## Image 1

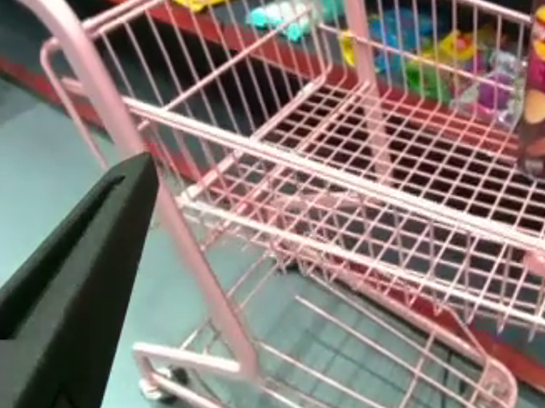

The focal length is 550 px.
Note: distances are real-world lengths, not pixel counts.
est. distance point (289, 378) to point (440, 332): 0.32 meters
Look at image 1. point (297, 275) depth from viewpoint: 1.24 meters
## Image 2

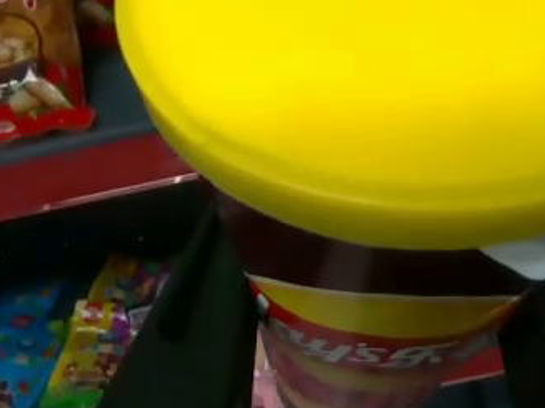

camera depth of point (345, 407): 0.11 meters
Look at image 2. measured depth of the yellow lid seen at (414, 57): 0.05 meters
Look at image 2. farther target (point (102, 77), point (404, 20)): Point (102, 77)
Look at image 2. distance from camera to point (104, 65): 0.52 meters
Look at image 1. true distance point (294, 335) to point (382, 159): 0.49 meters
